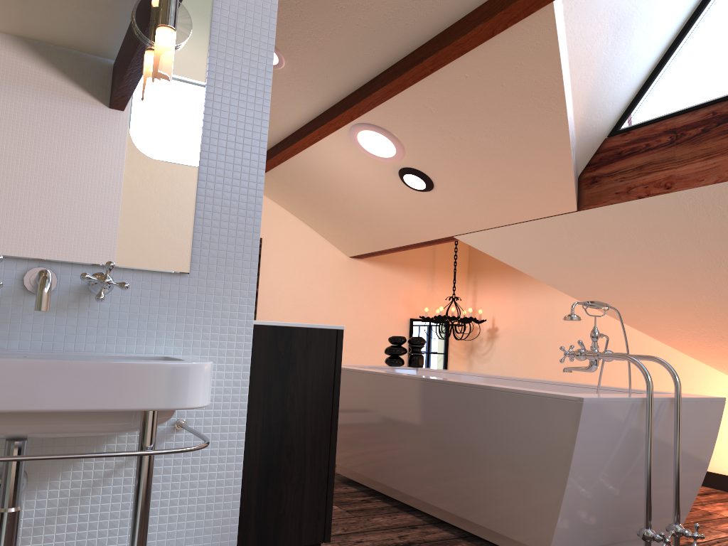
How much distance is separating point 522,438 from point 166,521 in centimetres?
137

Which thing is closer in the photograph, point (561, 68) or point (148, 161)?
point (148, 161)

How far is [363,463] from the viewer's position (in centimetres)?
337

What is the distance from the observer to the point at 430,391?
285 centimetres

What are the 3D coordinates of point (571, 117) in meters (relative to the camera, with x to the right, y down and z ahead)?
(0.97, -0.84, 2.93)

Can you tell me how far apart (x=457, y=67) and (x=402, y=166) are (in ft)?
3.40

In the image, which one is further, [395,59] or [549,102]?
[395,59]

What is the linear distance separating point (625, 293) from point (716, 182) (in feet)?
2.86

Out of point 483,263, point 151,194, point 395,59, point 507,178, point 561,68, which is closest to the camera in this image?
point 151,194

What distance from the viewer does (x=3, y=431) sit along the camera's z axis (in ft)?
3.38

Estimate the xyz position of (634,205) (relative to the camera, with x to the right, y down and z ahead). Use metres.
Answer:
(1.32, -0.45, 3.07)

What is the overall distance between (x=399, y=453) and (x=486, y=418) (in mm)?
694

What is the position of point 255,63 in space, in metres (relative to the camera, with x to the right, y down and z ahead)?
(-0.27, -0.59, 1.59)

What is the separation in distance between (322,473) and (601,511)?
3.58 ft

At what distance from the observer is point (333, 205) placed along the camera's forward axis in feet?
15.8

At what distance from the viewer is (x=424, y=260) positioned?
19.7 feet

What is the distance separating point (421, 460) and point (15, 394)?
7.09ft

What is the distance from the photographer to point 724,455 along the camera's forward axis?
391 cm

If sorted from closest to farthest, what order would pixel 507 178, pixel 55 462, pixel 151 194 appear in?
pixel 55 462, pixel 151 194, pixel 507 178

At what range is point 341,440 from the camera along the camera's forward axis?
3.59m

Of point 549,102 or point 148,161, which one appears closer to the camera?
point 148,161

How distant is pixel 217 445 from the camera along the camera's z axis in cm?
148

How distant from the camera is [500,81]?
2.80 metres
